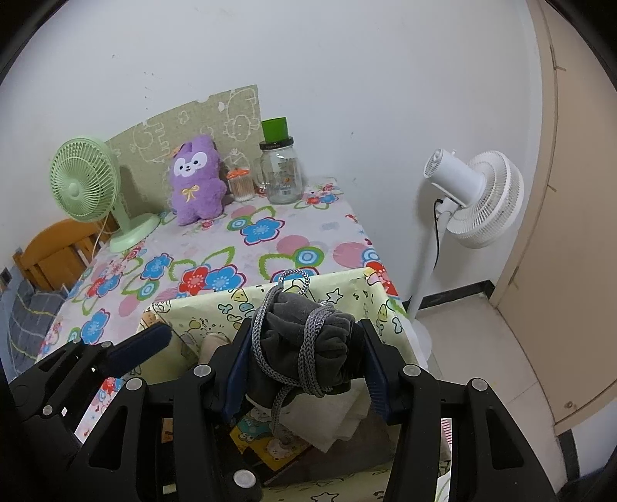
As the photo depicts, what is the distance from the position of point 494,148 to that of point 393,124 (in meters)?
0.429

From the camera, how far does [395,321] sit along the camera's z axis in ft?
0.453

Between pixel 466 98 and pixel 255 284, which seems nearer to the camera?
pixel 255 284

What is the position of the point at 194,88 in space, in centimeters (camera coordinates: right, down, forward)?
(-28.0, -44.0, 42.3)

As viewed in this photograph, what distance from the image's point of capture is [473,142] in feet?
1.845

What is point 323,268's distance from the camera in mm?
332

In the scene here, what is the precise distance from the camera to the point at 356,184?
0.644 metres

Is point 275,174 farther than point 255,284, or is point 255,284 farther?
point 275,174

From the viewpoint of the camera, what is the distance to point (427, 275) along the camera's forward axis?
2.509ft

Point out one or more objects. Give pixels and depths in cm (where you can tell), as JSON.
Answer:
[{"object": "grey cord", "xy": [309, 340]}, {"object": "purple plush toy", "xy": [197, 182], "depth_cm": 47.2}, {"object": "white standing fan", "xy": [474, 197], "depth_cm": 47.2}, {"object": "yellow cartoon-print fabric box", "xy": [347, 294], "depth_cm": 18.4}]

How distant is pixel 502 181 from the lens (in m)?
0.389

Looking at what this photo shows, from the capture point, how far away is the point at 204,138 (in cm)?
49.5

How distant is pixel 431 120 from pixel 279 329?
0.721m

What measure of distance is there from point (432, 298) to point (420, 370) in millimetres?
1155

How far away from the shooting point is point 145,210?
0.602 meters

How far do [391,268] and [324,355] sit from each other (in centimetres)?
83.0

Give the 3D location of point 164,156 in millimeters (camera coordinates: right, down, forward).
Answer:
(-390, -297, 520)

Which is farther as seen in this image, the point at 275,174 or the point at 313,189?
the point at 313,189
